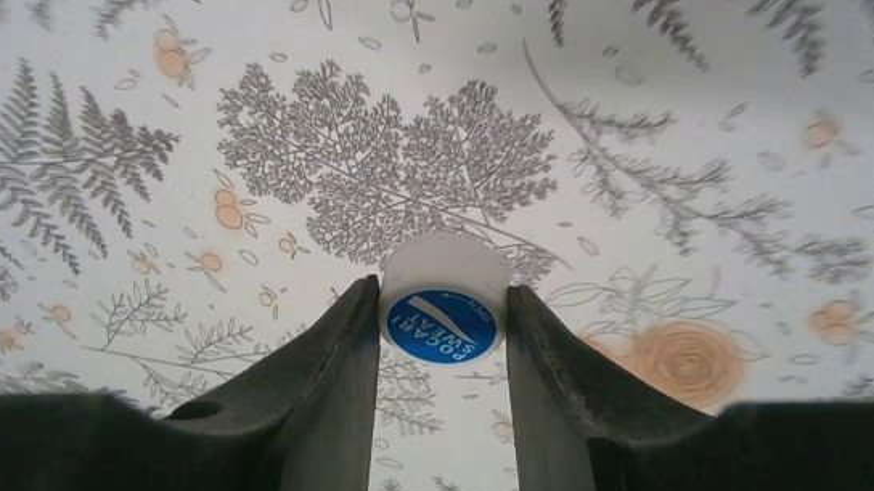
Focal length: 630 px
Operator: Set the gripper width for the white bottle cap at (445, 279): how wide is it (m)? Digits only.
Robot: 0.027
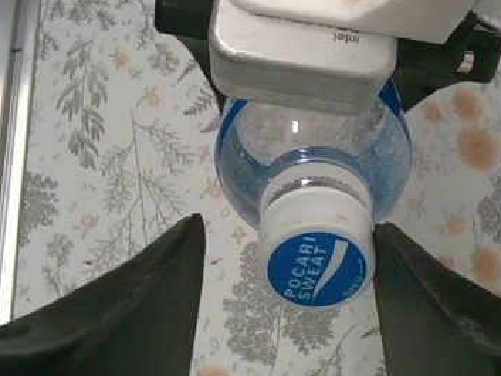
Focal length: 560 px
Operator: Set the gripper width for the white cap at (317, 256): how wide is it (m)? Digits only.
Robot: 0.028
